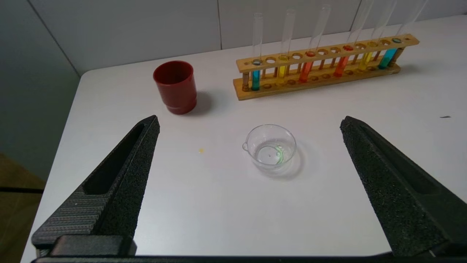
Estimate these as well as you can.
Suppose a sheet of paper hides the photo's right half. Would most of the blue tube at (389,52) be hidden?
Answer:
Yes.
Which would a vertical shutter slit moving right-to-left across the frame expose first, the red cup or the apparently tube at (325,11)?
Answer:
The apparently tube.
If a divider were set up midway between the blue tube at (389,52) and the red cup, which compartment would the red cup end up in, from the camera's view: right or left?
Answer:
Left.
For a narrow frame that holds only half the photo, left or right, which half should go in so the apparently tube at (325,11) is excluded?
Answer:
Left.
